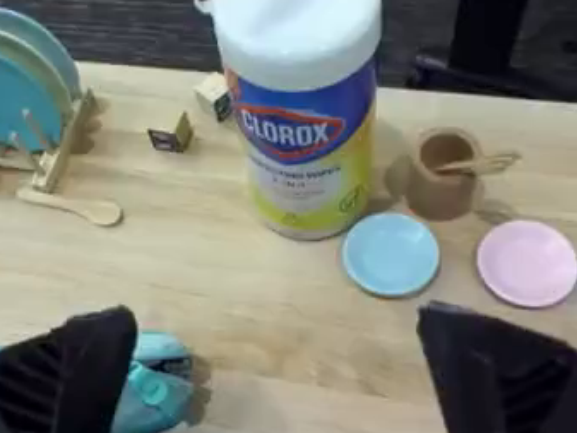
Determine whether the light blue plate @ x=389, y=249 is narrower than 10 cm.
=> Yes
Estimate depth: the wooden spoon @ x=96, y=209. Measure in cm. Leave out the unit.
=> 58.8
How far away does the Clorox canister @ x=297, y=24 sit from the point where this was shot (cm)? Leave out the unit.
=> 37.8
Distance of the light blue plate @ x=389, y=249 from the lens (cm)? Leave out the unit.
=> 52.9
